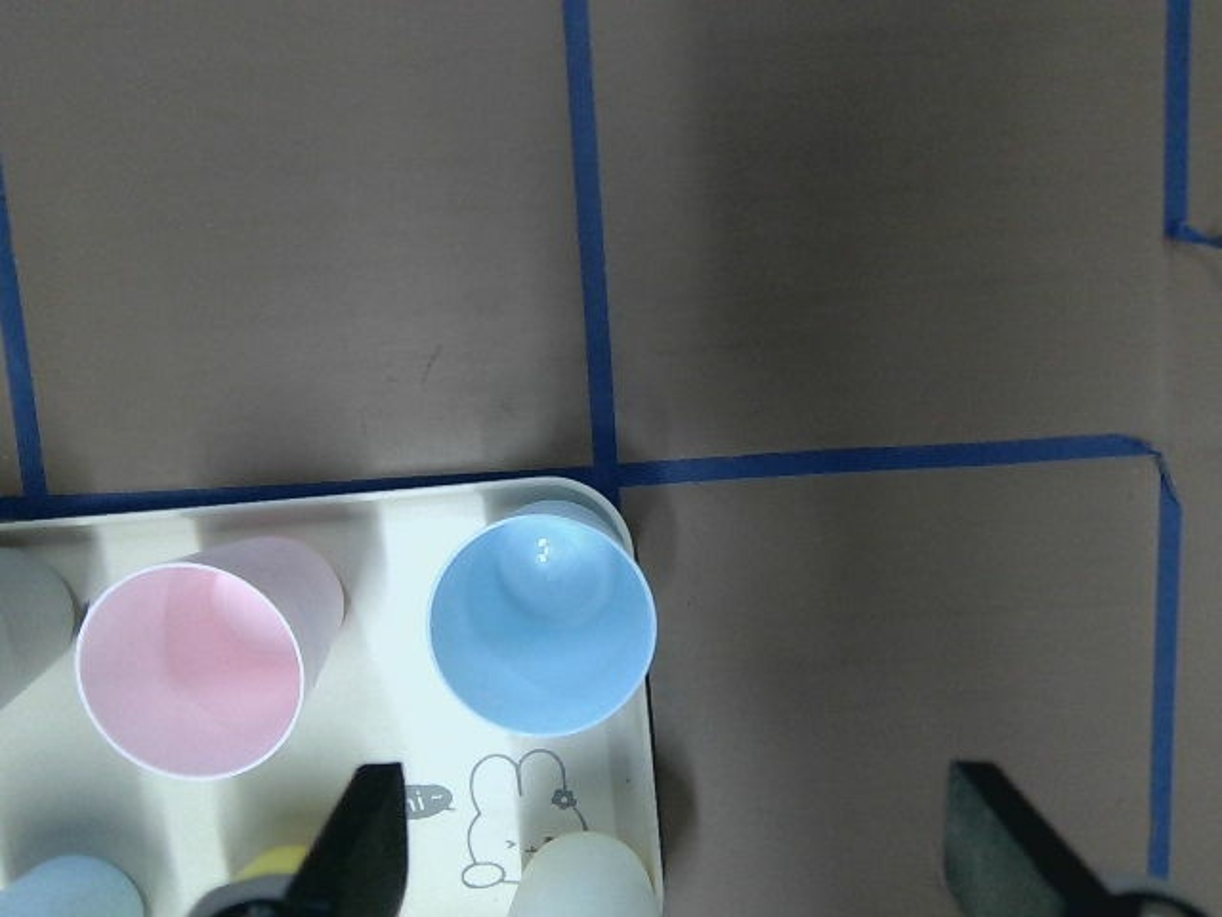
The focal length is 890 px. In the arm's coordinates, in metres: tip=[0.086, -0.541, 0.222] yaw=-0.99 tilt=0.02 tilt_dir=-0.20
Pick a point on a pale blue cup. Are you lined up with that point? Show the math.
Pale blue cup: pixel (541, 610)
Where the gripper would land: (647, 582)
Error right in the picture: about -0.043 m
Error up in the picture: about -0.027 m
Picture right, in the arm's axes = (cos(yaw), sin(yaw)) = (cos(-0.99), sin(-0.99)) = (0.549, -0.836)
Picture up, in the arm's axes = (-sin(yaw), cos(yaw)) = (0.836, 0.549)
Move = error right * picture right + error up * picture up = -0.043 * (0.549, -0.836) + (-0.027) * (0.836, 0.549) = (-0.046, 0.021) m
Target = tip + move = (0.086, -0.541) + (-0.046, 0.021) = (0.040, -0.520) m
Length of the move = sqrt((-0.046)^2 + 0.021^2) = 0.051 m
Lined up (within 0.02 m)? 0.051 >= 0.02, so no
